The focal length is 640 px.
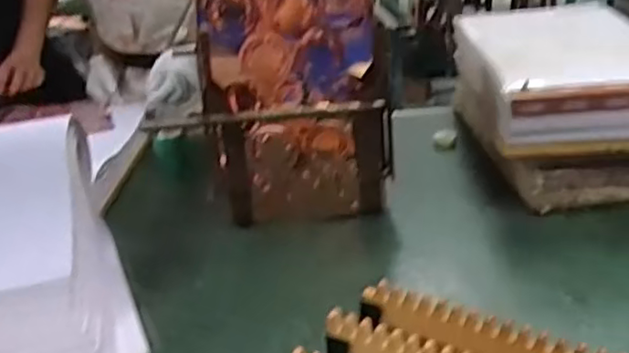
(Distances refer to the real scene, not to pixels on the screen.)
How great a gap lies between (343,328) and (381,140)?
34.2 centimetres

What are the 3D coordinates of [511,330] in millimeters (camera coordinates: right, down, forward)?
(155, 121, 502)

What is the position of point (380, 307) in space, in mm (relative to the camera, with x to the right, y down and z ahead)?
(58, 116, 567)

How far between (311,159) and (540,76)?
0.996ft

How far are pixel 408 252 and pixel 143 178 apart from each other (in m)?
0.494

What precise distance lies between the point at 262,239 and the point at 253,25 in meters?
0.263

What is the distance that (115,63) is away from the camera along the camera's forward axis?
1399 mm

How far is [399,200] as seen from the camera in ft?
3.787

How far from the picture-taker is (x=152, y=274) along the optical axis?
0.774 metres

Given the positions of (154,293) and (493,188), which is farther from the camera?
(493,188)

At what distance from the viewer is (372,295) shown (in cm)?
56.5

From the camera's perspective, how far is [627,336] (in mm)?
595

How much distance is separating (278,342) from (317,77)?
31.8cm

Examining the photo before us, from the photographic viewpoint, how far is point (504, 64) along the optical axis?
31.72 inches

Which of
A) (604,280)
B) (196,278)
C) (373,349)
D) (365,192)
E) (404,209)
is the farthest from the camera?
(404,209)

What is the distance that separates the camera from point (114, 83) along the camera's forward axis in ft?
4.408

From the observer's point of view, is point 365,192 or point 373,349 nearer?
point 373,349

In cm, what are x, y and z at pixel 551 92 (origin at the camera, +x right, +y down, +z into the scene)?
(27.8, -9.8, 74.1)

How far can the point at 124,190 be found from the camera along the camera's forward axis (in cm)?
100.4

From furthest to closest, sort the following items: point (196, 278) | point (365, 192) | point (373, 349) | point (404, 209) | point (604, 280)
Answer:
1. point (404, 209)
2. point (365, 192)
3. point (196, 278)
4. point (604, 280)
5. point (373, 349)

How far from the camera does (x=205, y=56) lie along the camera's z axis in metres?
0.774

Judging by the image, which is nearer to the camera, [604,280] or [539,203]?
[604,280]

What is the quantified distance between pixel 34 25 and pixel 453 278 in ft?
3.351
